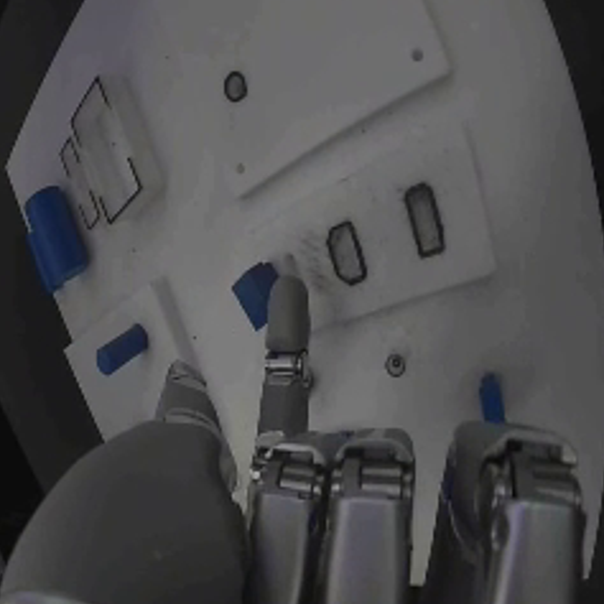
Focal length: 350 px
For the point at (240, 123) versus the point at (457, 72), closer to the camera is the point at (457, 72).
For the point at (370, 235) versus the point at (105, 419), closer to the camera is the point at (370, 235).
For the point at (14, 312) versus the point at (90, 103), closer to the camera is the point at (90, 103).
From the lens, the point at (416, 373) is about 16 centimeters away.
